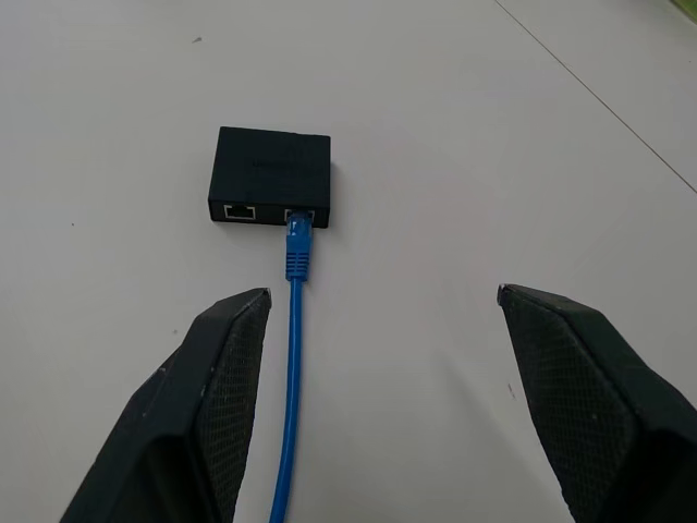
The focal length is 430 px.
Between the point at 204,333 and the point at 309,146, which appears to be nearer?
the point at 204,333

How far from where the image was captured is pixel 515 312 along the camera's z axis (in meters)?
0.096

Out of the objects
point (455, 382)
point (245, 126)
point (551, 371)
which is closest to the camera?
point (551, 371)

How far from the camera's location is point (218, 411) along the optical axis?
0.215ft

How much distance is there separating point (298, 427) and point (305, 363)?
24 millimetres

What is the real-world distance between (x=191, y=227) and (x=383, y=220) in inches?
3.64

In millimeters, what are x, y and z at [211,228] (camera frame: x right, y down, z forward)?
(-61, -15, 201)

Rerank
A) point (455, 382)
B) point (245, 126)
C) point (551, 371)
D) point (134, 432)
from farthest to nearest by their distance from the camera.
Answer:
1. point (245, 126)
2. point (455, 382)
3. point (551, 371)
4. point (134, 432)

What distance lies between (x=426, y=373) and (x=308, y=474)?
5.8cm

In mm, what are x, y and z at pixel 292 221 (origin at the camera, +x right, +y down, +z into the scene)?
(-22, -17, 185)

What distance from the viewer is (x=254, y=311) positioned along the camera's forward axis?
0.290 feet

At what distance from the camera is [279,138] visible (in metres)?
0.202

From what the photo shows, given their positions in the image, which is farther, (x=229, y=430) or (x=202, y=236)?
(x=202, y=236)

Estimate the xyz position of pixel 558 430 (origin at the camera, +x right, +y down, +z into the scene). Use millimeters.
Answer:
(38, 30, 76)

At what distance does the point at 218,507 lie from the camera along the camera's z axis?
0.213ft

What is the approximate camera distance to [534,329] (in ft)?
0.282

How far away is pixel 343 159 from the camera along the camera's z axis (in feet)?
0.760

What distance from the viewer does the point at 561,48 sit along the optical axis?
0.321 metres

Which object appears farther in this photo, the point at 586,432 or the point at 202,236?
the point at 202,236

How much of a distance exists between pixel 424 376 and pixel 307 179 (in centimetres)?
9.8

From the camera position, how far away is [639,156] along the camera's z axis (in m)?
0.276

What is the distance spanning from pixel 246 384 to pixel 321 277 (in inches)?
4.50
